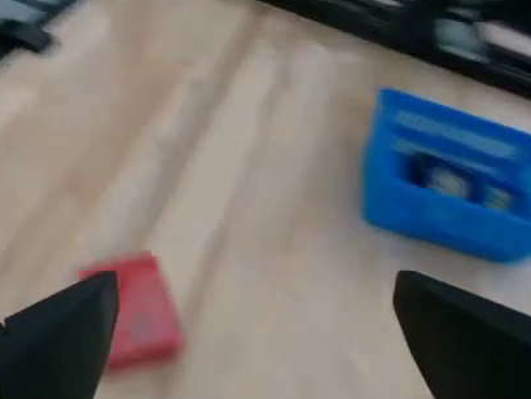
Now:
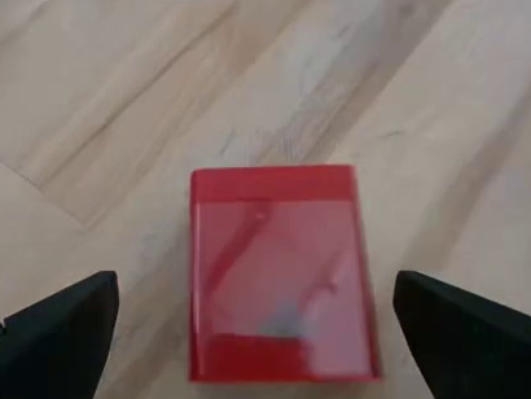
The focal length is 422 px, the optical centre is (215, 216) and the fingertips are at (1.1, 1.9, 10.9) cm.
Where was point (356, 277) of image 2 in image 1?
[165, 305]
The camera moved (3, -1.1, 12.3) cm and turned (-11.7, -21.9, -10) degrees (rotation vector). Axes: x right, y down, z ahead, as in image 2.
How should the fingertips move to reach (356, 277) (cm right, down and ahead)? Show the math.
In image 1: (165, 305)
Lens distortion: small
Corrected for the turn = (165, 305) rotated by (11.7, 21.9, 10) degrees = (321, 222)
Parallax in y = 222 - 277 = -55 px
Pixels from centre = 222 - 216 = 6 px
Depth = (focal length * move down - pixels from centre * move ahead) / parallax = (422 * (-1.1) - 6 * 12.3) / (-55) = (-464.2 - 73.8) / (-55) = -538 / (-55) = 9.8 cm
Right of the camera = (x - centre x) * depth / focal length = (356 - 215) * 9.8 / 422 = 3.3 cm
Down from the camera = (y - centre y) * depth / focal length = (277 - 216) * 9.8 / 422 = 1.4 cm
From the fingertips = (right, down, depth) - fingertips = (3.3, 1.4, 9.8) - (1.1, 1.9, 10.9) = (2.2, -0.5, -1.1) cm
Would the fingertips close on that exact spot? maybe
